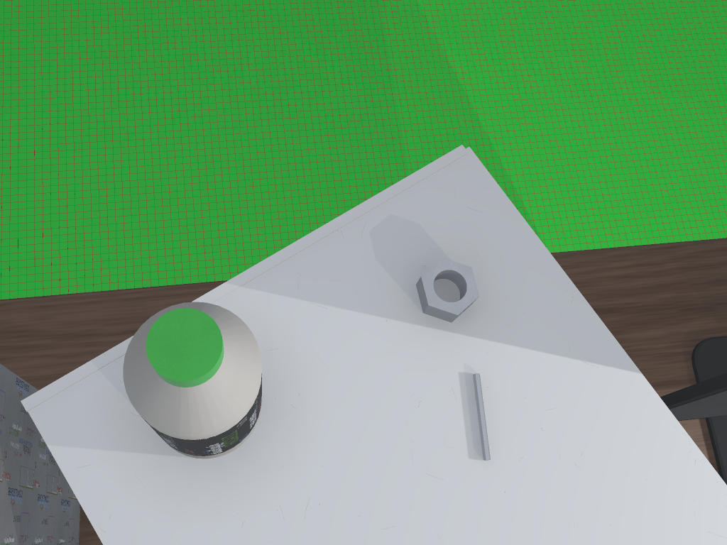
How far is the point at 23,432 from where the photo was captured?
531mm

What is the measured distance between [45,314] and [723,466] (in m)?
0.67

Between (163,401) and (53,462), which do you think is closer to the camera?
(163,401)

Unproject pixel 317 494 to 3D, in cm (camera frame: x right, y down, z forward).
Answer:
(-2.6, 12.4, 44.2)

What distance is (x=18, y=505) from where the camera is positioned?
0.51m

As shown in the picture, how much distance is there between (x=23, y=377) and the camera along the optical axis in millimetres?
724

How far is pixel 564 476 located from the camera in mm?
462

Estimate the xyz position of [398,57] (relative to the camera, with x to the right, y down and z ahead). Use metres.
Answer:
(0.084, -0.511, 1.884)

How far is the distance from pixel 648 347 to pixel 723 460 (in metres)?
0.13

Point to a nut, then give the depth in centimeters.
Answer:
(457, 277), 48.3 centimeters

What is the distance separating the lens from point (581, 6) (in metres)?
2.00

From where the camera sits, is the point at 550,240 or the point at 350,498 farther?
the point at 550,240

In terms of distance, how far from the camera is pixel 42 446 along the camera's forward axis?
576mm

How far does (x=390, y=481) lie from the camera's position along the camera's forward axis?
17.67 inches

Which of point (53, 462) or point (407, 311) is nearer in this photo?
point (407, 311)

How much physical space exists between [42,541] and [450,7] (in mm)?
1679

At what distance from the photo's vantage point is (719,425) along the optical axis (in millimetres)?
781

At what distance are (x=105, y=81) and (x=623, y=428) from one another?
1575 millimetres
